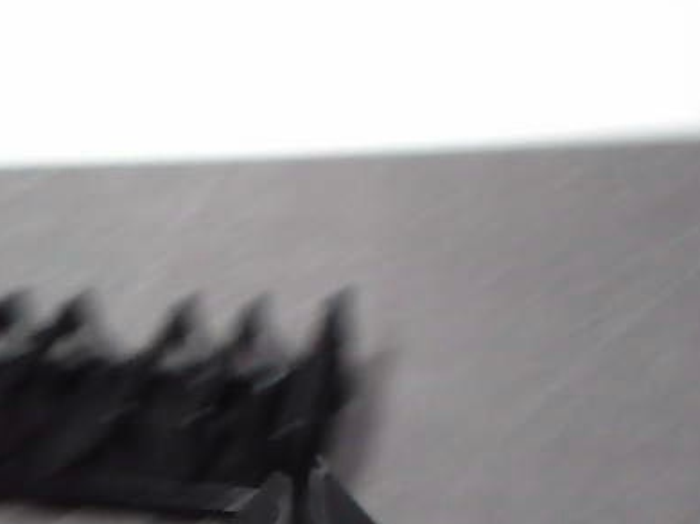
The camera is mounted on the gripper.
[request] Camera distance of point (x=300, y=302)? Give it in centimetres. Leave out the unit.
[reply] 61.0
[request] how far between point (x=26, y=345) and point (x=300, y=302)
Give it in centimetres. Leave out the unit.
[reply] 20.1
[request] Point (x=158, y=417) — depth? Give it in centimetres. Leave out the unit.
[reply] 48.9
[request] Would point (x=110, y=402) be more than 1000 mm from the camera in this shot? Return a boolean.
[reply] False
